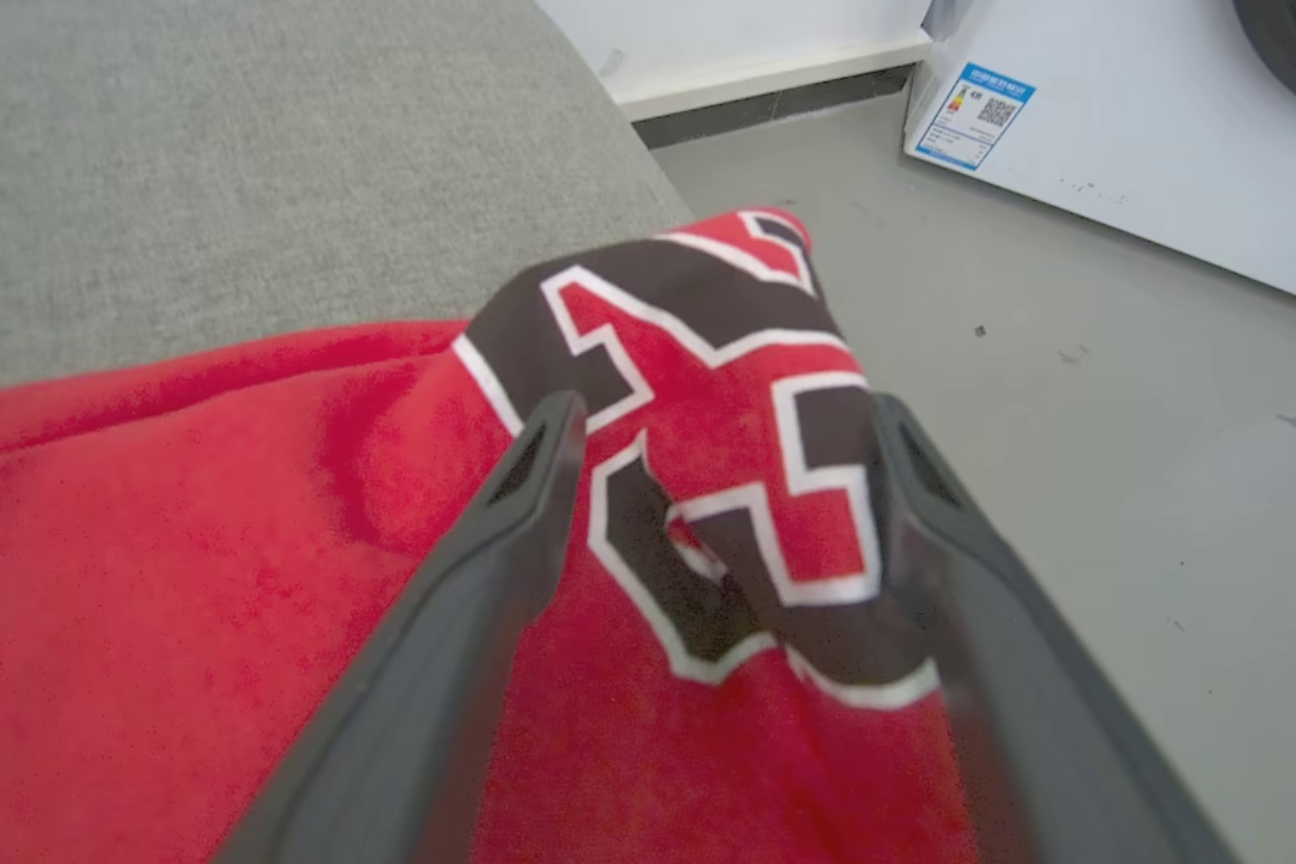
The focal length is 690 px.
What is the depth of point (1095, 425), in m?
0.650
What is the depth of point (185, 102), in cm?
17.0
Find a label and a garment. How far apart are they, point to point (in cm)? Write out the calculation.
Label: at (989, 96), depth ≈ 69.2 cm
Garment: at (71, 736), depth ≈ 9.5 cm
Gap across the image ≈ 50.1 cm
Depth gap = 69.2 − 9.5 = 59.7 cm
Straight-line distance = √(gap across the image² + depth gap²) = √(50.1² + 59.7²) = 77.9 cm
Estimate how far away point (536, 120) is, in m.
0.208
